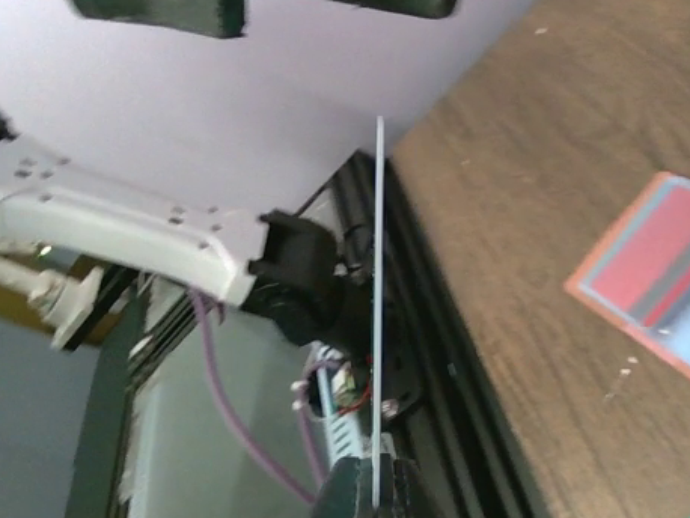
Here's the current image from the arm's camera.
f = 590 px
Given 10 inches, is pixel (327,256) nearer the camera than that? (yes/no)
no

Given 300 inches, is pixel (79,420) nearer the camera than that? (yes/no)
yes

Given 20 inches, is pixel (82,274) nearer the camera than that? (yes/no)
no

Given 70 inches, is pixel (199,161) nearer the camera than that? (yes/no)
yes

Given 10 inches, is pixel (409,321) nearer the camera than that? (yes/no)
no

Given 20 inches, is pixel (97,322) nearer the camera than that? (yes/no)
no

